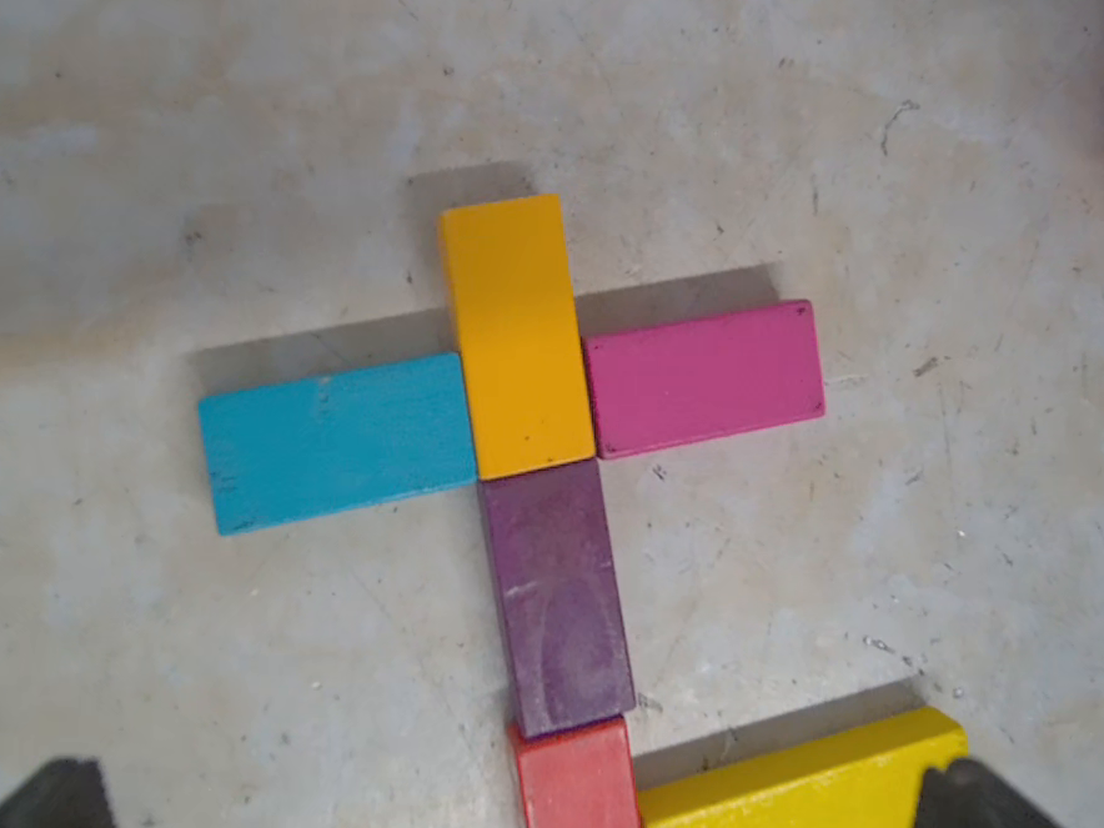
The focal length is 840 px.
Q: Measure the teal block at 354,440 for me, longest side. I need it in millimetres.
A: 58 millimetres.
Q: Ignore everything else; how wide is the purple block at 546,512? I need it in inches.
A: 1.1 inches.
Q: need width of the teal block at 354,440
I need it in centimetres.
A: 2.9 centimetres.
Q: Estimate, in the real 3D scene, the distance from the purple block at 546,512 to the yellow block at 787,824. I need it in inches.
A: 3.8 inches.
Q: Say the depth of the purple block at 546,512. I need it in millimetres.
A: 198 millimetres.
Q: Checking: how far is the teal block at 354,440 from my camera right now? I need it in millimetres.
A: 189 millimetres.
